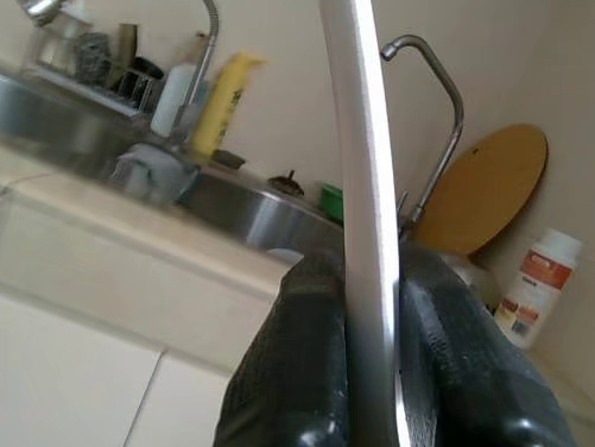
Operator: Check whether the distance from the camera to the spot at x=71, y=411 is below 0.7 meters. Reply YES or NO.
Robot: YES.
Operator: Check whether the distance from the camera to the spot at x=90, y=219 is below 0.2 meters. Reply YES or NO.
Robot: NO.
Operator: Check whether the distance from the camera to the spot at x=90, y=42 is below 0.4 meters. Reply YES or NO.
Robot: NO.
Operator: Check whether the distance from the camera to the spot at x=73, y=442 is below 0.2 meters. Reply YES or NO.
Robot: NO.
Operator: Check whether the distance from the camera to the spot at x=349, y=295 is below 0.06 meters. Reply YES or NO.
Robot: NO.
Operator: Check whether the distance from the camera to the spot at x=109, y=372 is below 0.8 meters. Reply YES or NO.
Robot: YES.
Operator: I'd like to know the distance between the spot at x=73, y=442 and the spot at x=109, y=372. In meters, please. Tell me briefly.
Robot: They're about 0.068 meters apart.
